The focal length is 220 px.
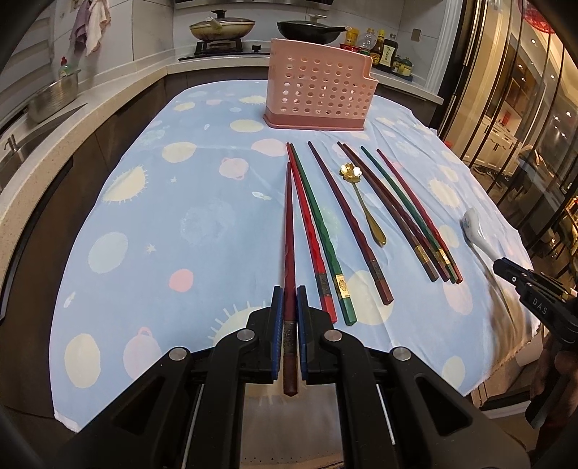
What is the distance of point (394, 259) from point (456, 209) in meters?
0.18

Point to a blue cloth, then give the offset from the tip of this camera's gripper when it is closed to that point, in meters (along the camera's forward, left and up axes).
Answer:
(163, 217), offset (0.056, 0.120, 0.051)

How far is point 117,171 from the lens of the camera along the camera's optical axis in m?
0.22

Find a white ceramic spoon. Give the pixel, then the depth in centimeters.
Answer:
(474, 221), 21.7 centimeters

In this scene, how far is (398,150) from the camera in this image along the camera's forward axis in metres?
0.34

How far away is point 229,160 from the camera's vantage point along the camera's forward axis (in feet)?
0.82

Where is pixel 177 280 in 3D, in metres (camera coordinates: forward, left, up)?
(0.151, 0.084, -0.035)

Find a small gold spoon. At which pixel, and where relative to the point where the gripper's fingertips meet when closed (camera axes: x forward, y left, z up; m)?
(362, 204), offset (0.100, -0.079, 0.068)

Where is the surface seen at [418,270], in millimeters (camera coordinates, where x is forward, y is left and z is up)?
(183, -121, -34)

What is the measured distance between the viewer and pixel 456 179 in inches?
12.68

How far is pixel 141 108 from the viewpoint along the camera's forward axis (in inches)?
18.40

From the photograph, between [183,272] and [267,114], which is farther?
[267,114]

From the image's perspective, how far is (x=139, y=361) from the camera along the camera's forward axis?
0.349 feet

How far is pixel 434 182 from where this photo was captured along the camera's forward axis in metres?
0.29

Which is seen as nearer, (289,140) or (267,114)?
(289,140)

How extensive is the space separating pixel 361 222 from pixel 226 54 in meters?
0.92

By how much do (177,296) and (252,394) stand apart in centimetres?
8.6

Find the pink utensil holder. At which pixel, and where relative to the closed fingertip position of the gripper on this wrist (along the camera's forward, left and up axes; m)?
[320,87], offset (0.149, -0.047, 0.257)

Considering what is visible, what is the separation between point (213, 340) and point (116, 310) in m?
0.08

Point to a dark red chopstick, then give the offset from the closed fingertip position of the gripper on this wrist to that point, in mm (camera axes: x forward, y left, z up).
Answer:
(289, 231), offset (61, 0, 37)

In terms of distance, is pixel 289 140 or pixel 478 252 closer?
pixel 478 252

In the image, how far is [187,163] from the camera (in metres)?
0.24
